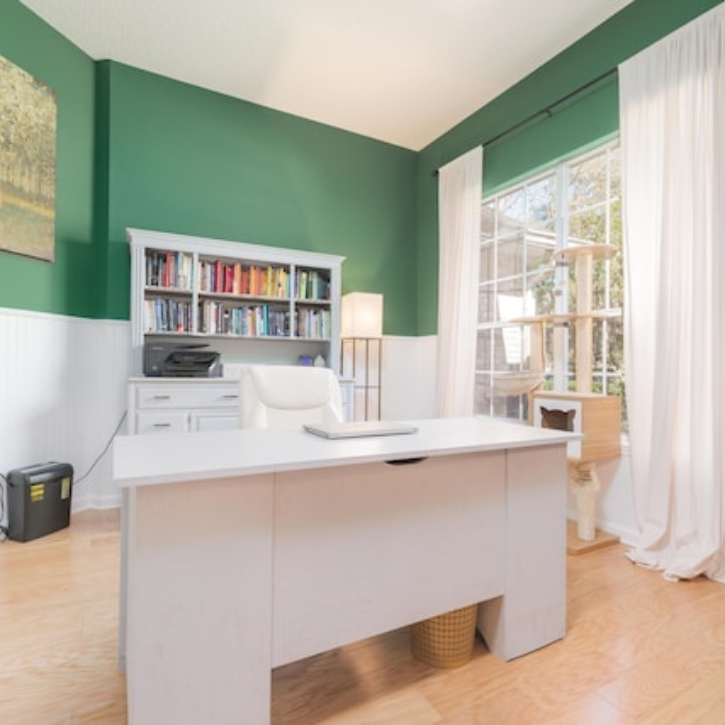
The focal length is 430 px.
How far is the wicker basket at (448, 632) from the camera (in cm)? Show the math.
Edge pixels: (410, 636), (475, 636)
Physical span ~ 20.8 cm
Span in pixels = 475 - 410 = 65 px
Distance from the camera = focal length * physical span / span in pixels = 430 * 20.8 / 65 = 137.6 cm
